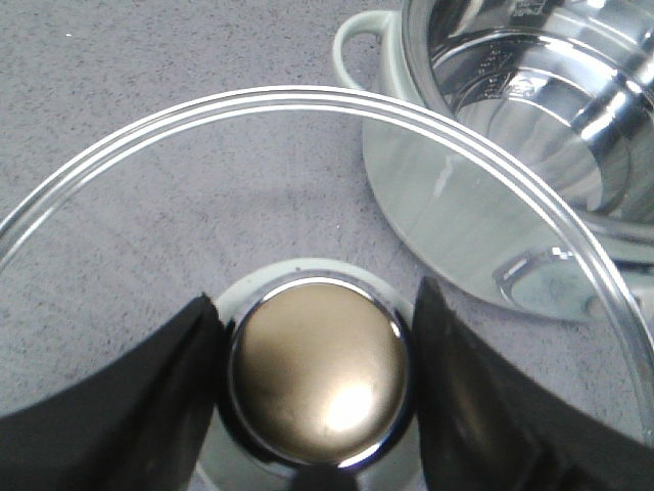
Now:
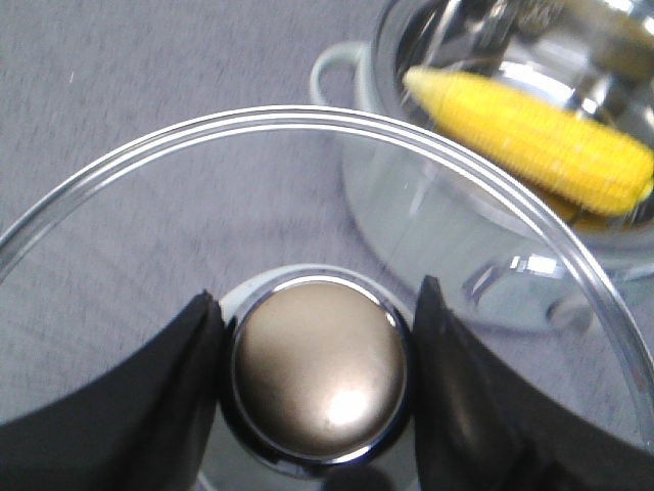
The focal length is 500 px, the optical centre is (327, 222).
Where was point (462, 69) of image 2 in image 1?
[497, 39]
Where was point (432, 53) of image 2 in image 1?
[467, 22]
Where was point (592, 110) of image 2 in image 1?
[637, 90]
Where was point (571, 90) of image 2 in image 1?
[614, 70]
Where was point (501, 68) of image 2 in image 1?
[538, 41]
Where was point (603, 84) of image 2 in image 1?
[650, 64]
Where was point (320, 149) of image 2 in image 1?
[338, 124]
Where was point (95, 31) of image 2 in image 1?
out of view
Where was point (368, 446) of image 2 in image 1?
moved
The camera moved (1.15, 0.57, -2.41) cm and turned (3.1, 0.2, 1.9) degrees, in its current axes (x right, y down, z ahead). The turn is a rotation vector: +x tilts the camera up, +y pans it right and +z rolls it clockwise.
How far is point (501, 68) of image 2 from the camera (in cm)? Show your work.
Same point in image 1: (538, 41)
Lens distortion: small
With the camera's turn undone = (538, 41) rotated by (-3.1, -0.2, -1.9) degrees = (527, 65)
Disparity in x = 527 - 501 = 26 px
Pixels from centre = 527 - 327 = 200 px
Depth = (focal length * move right - pixels from centre * move ahead) / disparity = (500 * 1.15 - 200 * (-2.41)) / 26 = (575 - (-482)) / 26 = 1057 / 26 = 40.7 cm
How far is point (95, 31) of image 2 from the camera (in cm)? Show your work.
Same point in image 1: out of view, so can't triangulate
Depth ≈ 48.4 cm
